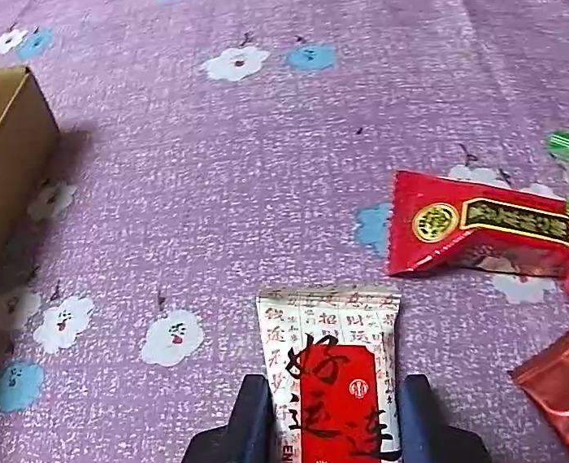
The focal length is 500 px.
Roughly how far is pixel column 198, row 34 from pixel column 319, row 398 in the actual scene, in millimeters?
176
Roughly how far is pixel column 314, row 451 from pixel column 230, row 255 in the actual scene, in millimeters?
65
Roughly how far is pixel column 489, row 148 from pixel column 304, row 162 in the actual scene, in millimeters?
65
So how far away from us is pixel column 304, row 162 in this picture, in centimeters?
16.9
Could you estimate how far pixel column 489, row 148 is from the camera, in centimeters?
16.3
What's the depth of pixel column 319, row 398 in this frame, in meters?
0.118
